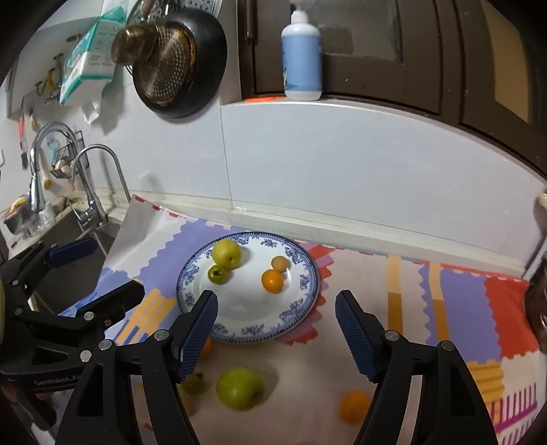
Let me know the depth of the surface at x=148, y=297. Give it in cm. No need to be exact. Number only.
29
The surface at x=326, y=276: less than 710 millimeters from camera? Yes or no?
yes
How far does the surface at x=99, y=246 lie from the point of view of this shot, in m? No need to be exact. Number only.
0.43
